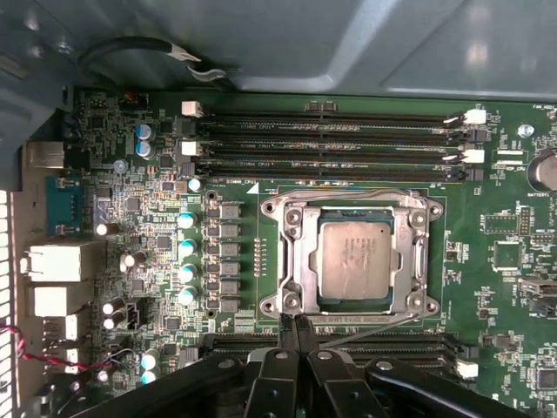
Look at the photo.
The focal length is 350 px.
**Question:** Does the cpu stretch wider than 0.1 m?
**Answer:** No

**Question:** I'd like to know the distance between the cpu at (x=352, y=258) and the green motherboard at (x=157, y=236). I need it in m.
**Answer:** 0.109

